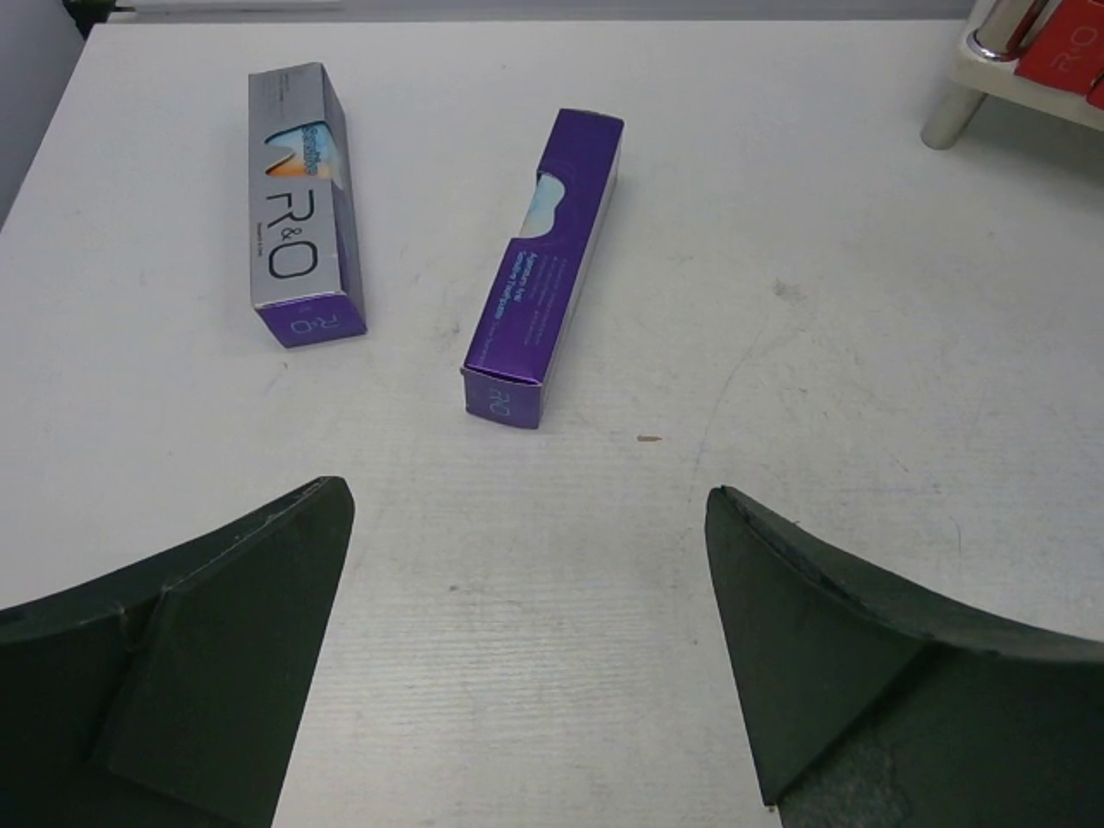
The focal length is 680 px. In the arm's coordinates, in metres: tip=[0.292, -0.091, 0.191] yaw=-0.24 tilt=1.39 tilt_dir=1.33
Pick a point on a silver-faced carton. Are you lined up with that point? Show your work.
Silver-faced carton: pixel (297, 199)
Spot straight below the gripper: (535, 652)
Gap right in the picture ≈ -0.136 m
Gap up in the picture ≈ 0.229 m
Picture right, in the arm's axes = (cos(yaw), sin(yaw)) = (cos(-0.24), sin(-0.24)) = (0.971, -0.238)
Picture up, in the arm's axes = (-sin(yaw), cos(yaw)) = (0.238, 0.971)
Move = gap right × picture right + gap up × picture up = -0.136 × (0.971, -0.238) + 0.229 × (0.238, 0.971) = (-0.078, 0.255) m
Goal = tip + move = (0.292, -0.091) + (-0.078, 0.255) = (0.214, 0.164) m
Distance to move = √((-0.078)² + 0.255²) = 0.267 m
Lined up (within 0.02 m)? 0.267 ≥ 0.02, so no
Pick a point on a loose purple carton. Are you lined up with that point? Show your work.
Loose purple carton: pixel (544, 259)
Spot straight below the gripper: (535, 652)
Gap right in the picture ≈ 0.001 m
Gap up in the picture ≈ 0.181 m
Picture right, in the arm's axes = (cos(yaw), sin(yaw)) = (cos(-0.24), sin(-0.24)) = (0.971, -0.238)
Picture up, in the arm's axes = (-sin(yaw), cos(yaw)) = (0.238, 0.971)
Move = gap right × picture right + gap up × picture up = 0.001 × (0.971, -0.238) + 0.181 × (0.238, 0.971) = (0.044, 0.176) m
Goal = tip + move = (0.292, -0.091) + (0.044, 0.176) = (0.336, 0.085) m
Distance to move = √(0.044² + 0.176²) = 0.181 m
Lined up (within 0.02 m)? 0.181 ≥ 0.02, so no
